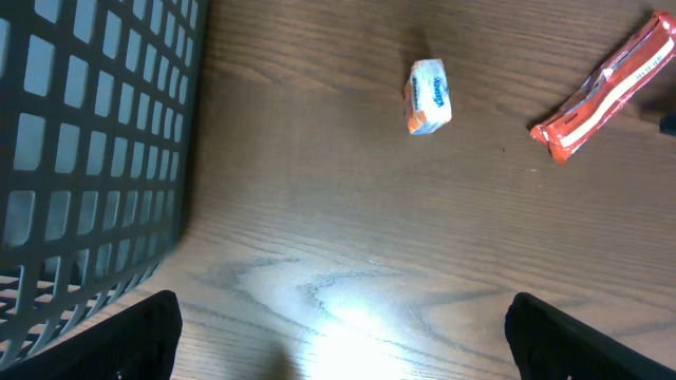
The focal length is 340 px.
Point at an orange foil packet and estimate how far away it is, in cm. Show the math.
Location: (641, 57)
Edge pixels: (596, 69), (627, 101)
Size in pixels = √((627 − 596)² + (101 − 69)²) = 45 px
Physical size ≈ 4.5 cm
Distance from the camera = focal length × physical size ÷ size in pixels = 340 × 4.5 ÷ 45 = 34.0 cm
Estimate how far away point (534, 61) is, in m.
0.361
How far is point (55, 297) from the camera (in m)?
0.186
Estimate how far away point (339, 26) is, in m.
0.371
